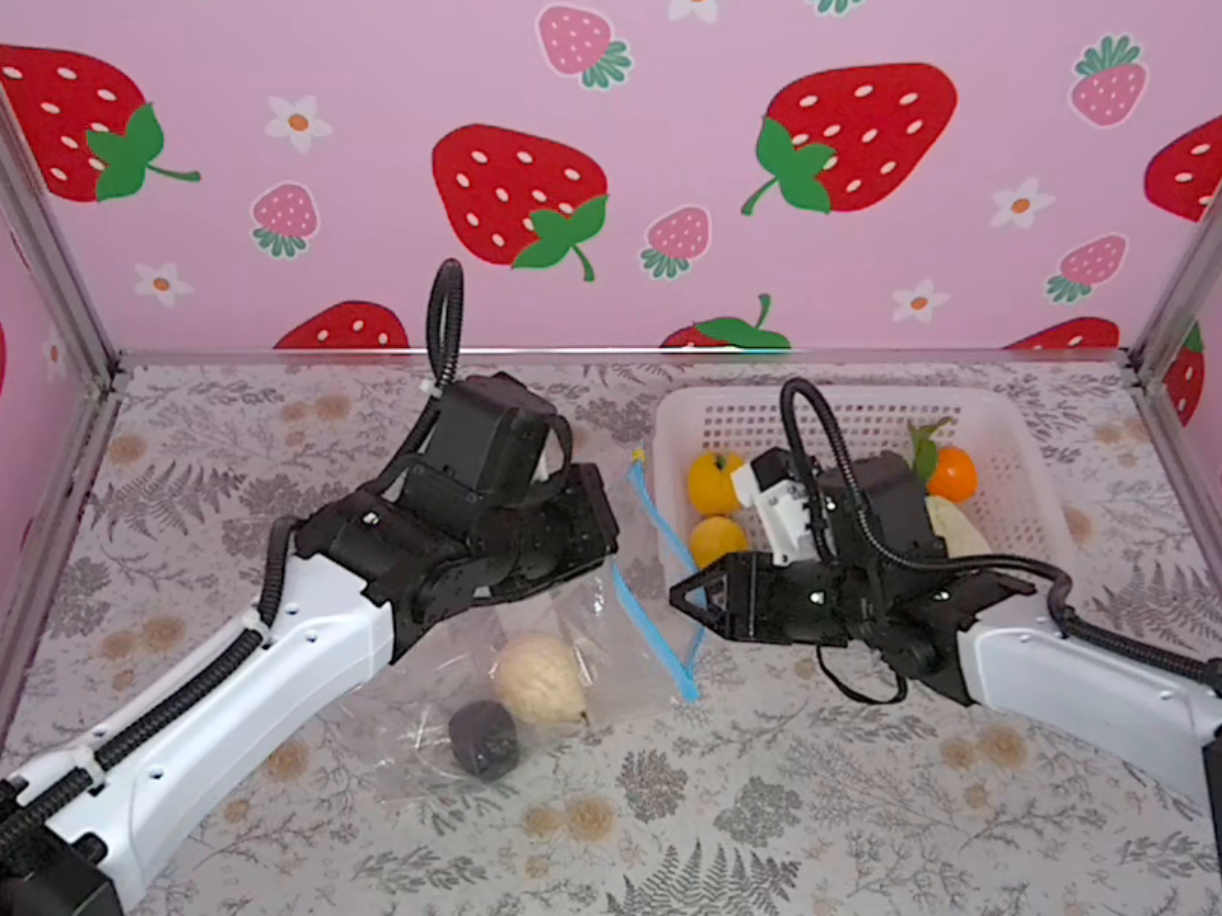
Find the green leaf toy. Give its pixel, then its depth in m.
(928, 454), 1.067 m
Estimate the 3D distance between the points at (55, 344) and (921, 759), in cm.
97.7
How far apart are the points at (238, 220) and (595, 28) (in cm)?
41.5
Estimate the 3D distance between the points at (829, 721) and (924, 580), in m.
0.273
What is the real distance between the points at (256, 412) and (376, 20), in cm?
43.3
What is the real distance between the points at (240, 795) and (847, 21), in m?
0.854
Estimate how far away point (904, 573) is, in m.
0.723
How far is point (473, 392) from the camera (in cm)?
61.1
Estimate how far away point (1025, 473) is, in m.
1.016
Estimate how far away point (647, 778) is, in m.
0.931
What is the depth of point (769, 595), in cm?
80.8
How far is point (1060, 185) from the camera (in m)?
1.114
